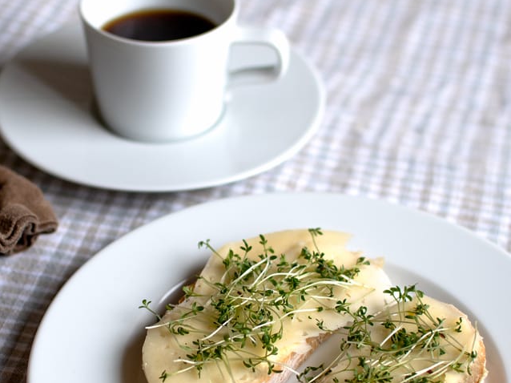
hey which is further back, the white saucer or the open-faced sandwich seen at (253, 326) white saucer
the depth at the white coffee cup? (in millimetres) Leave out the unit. 593
